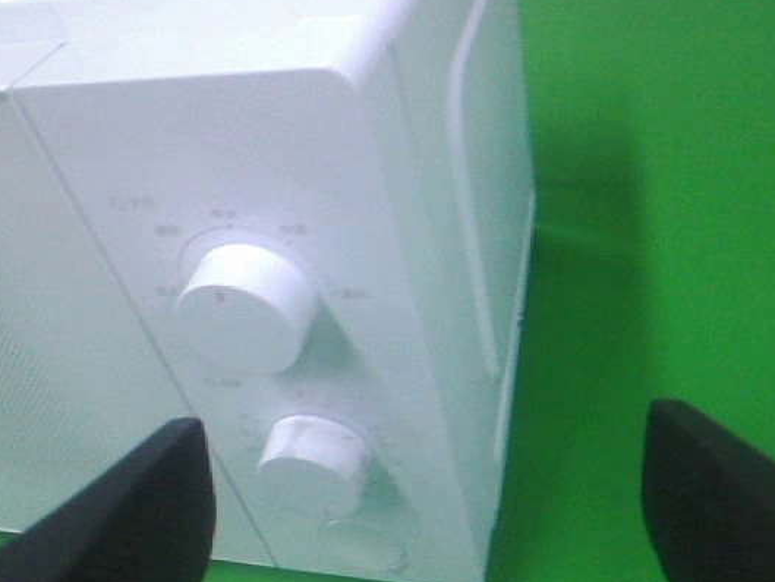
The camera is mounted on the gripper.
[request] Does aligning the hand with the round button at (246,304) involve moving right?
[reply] No
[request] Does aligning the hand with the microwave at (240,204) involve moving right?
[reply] No
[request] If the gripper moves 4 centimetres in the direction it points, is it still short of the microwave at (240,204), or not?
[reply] Yes
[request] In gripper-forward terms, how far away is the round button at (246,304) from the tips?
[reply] Close to 85 millimetres.
